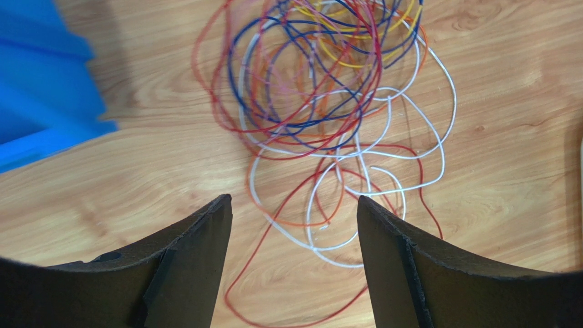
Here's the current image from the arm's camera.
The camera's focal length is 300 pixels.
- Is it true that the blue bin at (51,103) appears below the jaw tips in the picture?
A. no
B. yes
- A. no
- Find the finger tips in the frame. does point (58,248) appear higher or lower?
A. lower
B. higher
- A. lower
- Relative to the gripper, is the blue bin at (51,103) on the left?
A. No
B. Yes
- B. Yes
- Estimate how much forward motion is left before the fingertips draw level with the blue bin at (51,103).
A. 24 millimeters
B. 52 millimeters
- B. 52 millimeters
